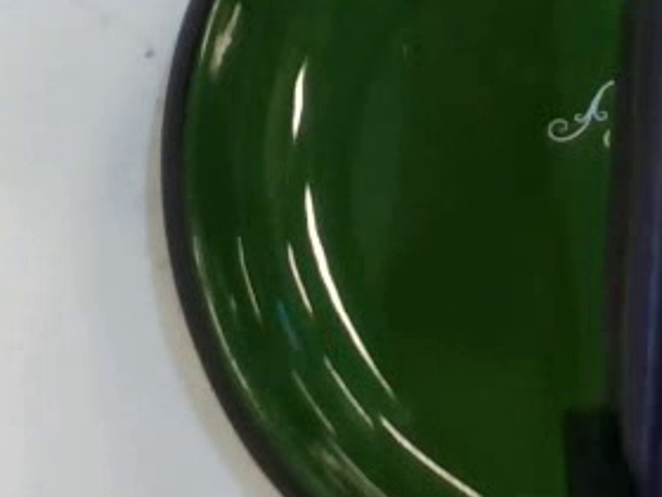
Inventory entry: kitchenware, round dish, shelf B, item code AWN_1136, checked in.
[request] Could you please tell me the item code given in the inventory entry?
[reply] AWN_1136
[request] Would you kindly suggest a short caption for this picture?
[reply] Shiny green dish on a pale surface
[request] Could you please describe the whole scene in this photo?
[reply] A glossy, dark green round dish with a dark rim sits on a pale surface, with bright streaks of light reflected along its curved side. Part of a light, curly marking shows on the dish. A dark object at the right edge of the view, possibly part of the gripper, covers the rest.
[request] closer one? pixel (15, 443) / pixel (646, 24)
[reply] Pixel (646, 24)
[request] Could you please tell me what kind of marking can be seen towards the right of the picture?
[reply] There is a thin, pale, curly flourish that looks like part of some decorative lettering or a design.
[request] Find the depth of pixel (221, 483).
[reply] 12.4 inches
